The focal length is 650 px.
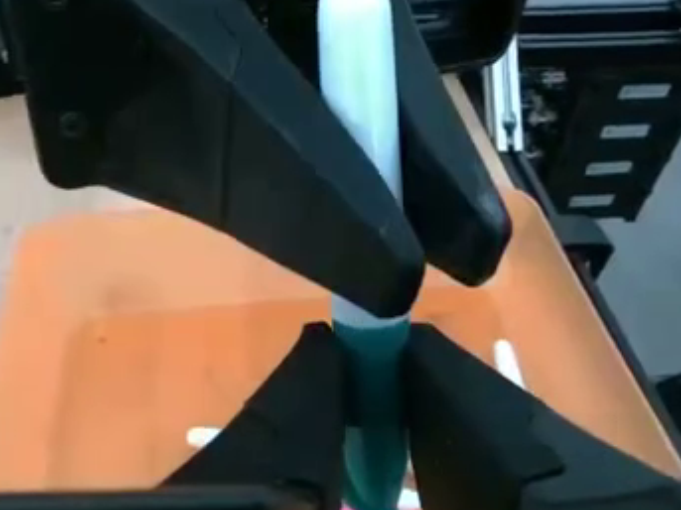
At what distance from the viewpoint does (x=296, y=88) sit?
0.087m

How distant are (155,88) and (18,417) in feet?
0.734

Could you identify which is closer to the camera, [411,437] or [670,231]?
[411,437]

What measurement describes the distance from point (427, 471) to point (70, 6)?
0.086 metres

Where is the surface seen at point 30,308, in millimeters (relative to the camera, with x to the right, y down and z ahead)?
(-143, 25, 289)

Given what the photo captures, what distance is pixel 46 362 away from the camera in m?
0.303

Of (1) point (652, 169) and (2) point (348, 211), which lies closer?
(2) point (348, 211)

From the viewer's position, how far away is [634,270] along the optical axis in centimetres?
148.9

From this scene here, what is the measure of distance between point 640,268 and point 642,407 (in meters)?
1.356

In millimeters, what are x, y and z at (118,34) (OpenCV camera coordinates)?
(-34, -34, 95)

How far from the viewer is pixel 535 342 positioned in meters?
0.334

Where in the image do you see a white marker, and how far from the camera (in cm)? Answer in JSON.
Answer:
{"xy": [358, 92], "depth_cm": 8.6}

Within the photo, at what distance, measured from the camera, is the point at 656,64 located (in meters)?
0.551

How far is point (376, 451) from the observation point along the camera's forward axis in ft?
0.331

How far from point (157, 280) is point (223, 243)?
4.4 centimetres

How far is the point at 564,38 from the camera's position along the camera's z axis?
0.545 meters

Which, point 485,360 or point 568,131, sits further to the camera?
point 568,131

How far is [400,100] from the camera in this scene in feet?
0.295
